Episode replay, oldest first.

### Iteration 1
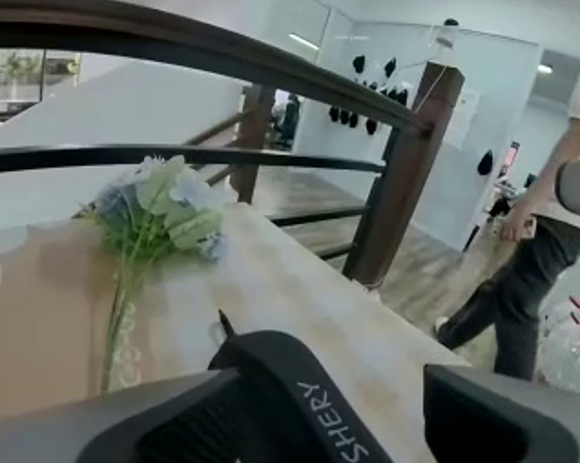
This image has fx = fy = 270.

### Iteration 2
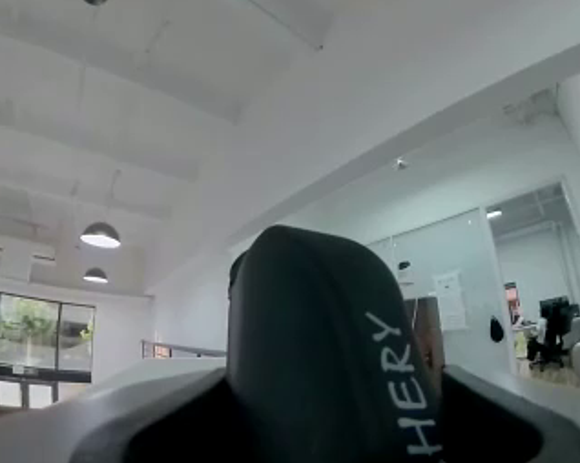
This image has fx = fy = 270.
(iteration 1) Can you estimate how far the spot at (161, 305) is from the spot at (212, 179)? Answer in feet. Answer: 6.8 ft.
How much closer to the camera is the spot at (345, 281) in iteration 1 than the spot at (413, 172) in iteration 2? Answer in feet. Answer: 10.2 ft.
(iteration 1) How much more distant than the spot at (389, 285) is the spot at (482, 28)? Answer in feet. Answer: 1.0 ft.
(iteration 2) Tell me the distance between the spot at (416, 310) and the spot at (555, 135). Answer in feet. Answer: 9.1 ft.
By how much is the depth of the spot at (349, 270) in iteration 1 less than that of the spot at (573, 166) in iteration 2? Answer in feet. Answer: 2.2 ft.
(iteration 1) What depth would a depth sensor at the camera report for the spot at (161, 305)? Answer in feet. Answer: 0.8 ft.
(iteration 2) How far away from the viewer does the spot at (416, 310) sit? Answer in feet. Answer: 3.8 ft.
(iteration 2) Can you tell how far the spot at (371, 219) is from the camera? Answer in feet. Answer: 12.6 ft.
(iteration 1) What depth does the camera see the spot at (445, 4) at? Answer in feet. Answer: 7.5 ft.
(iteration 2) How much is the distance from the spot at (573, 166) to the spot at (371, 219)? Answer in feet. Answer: 8.7 ft.
